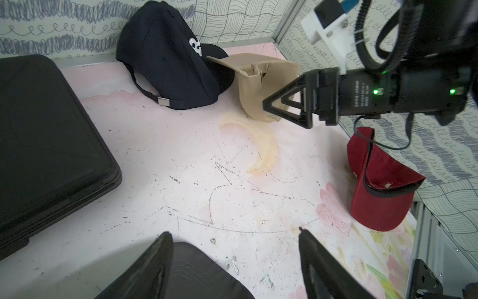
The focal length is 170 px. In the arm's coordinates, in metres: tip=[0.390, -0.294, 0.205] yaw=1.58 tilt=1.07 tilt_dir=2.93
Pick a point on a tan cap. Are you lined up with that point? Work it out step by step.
Tan cap: pixel (258, 85)
Where the gripper would land if it went straight down: (189, 251)
Error right in the image ~ 0.069 m
Error up in the image ~ 0.228 m
Image right, in the arm's axes = (cos(yaw), sin(yaw)) = (cos(1.58), sin(1.58)) = (-0.009, 1.000)
Image up, in the arm's axes = (-sin(yaw), cos(yaw)) = (-1.000, -0.009)
Move = error right * image right + error up * image up = 0.069 * (-0.009, 1.000) + 0.228 * (-1.000, -0.009) = (-0.229, 0.067) m
New position = tip + move = (0.390, -0.294) + (-0.229, 0.067) = (0.161, -0.227) m
Distance to move = sqrt((-0.229)**2 + 0.067**2) = 0.239 m
Lined up (within 0.02 m)? 0.239 >= 0.02, so no
